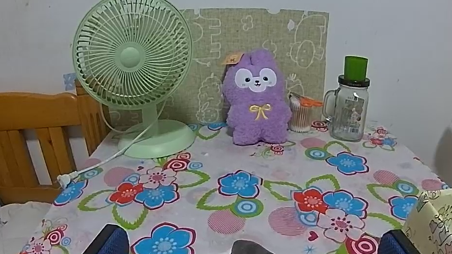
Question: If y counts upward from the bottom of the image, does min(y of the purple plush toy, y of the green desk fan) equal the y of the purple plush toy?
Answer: yes

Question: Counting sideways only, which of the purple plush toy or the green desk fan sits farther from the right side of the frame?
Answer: the green desk fan

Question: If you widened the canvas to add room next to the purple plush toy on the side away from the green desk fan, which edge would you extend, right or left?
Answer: right

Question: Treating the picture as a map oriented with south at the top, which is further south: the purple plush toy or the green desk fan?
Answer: the green desk fan

